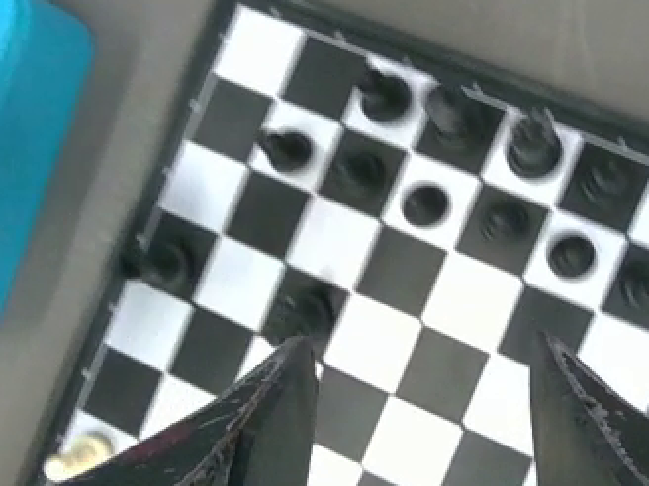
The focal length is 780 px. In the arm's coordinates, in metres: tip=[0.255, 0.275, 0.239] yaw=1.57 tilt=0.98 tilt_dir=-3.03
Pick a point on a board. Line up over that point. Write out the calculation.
Board: pixel (465, 301)
Going straight down, the gripper lands at: (501, 337)
Gap right in the image ≈ -0.017 m
Gap up in the image ≈ 0.016 m
Image right, in the arm's axes = (cos(yaw), sin(yaw)) = (cos(1.57), sin(1.57)) = (0.001, 1.000)
Image up, in the arm's axes = (-sin(yaw), cos(yaw)) = (-1.000, 0.001)
Move = gap right * image right + gap up * image up = -0.017 * (0.001, 1.000) + 0.016 * (-1.000, 0.001) = (-0.016, -0.017) m
New position = tip + move = (0.255, 0.275) + (-0.016, -0.017) = (0.239, 0.258) m
Length of the move = sqrt((-0.016)^2 + (-0.017)^2) = 0.023 m
Lined up before the move (within 0.02 m)? 0.023 >= 0.02, so no
